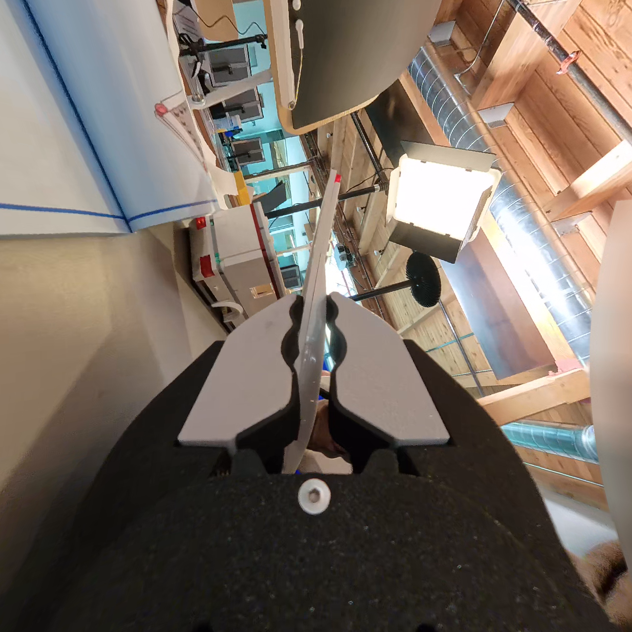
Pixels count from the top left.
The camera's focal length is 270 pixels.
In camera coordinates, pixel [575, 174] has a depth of 2129 millimetres.
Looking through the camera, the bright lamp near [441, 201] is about 775 millimetres away.
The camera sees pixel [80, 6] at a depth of 87 millimetres.
